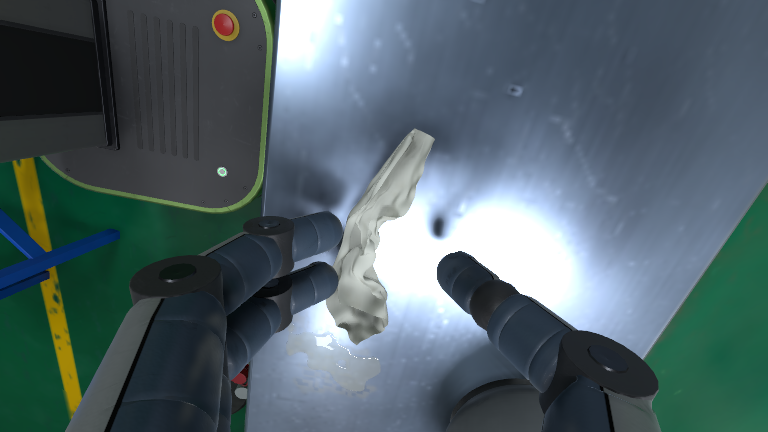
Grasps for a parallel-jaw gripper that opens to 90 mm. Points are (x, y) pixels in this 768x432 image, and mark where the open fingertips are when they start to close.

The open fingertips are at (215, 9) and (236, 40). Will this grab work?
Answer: Yes

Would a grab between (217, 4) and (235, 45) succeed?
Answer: Yes

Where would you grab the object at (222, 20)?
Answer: [[222, 42], [229, 7]]

